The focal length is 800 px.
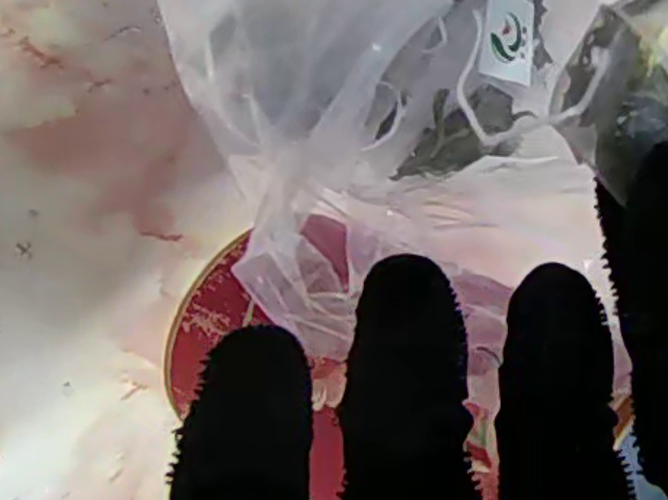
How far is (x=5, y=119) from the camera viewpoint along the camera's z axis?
0.269 m

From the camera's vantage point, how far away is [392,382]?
0.426 feet

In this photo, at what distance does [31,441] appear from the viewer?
304mm

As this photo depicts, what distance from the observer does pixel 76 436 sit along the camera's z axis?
316 mm

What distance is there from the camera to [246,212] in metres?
0.336

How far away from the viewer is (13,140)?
27.2 centimetres

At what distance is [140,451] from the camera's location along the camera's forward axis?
0.337 m

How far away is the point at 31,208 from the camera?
0.927 feet

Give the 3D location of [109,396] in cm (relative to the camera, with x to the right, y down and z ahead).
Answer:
(-7.5, 5.1, 32.0)

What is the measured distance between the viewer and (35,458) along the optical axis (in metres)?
0.308

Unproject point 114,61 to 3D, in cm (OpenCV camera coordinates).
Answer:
(-6.7, -6.2, 28.4)
